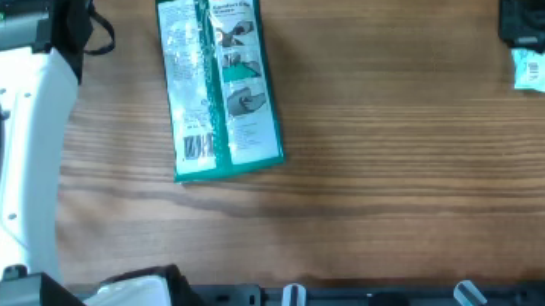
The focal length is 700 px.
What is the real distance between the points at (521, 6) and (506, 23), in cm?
4.6
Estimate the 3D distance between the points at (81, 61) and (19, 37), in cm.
5.9
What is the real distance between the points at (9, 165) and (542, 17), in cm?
50.2
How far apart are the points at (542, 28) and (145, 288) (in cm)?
47.0
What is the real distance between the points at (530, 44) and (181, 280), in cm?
44.2
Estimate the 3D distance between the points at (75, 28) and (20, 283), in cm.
21.6
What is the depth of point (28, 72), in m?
0.500
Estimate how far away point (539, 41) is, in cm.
74.5
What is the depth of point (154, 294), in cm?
65.8
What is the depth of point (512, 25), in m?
0.752
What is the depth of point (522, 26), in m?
0.746
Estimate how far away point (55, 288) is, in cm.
41.3
